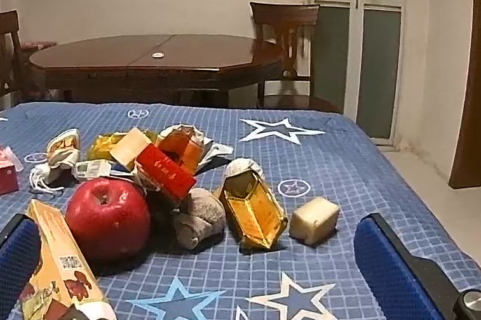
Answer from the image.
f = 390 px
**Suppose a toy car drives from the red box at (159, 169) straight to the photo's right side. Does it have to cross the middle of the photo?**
Yes.

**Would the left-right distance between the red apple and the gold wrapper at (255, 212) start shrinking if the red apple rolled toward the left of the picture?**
No.

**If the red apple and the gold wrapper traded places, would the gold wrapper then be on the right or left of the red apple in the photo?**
Left.

